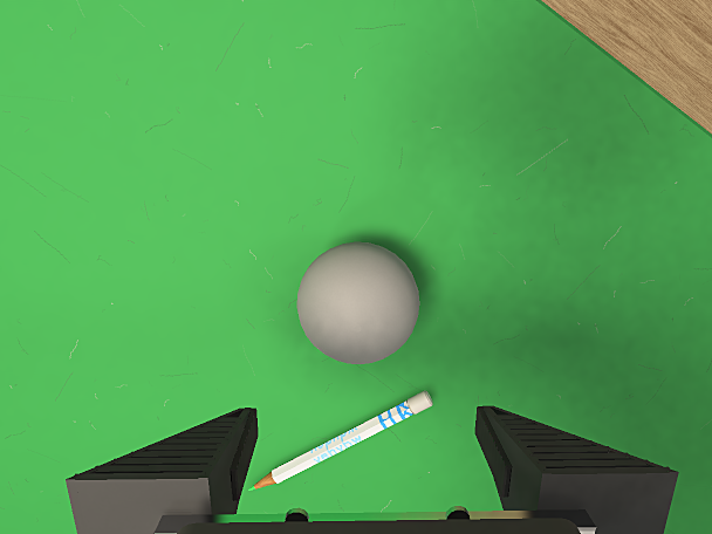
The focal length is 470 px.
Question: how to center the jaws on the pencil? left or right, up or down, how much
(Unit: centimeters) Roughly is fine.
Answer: left 1 cm, down 8 cm

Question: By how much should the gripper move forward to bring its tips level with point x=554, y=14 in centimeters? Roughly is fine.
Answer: 10 cm

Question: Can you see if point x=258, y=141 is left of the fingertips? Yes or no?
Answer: yes

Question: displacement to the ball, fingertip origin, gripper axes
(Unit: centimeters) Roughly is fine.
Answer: left 0 cm, up 2 cm, forward 5 cm

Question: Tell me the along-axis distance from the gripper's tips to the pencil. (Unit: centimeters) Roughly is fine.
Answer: 10 cm

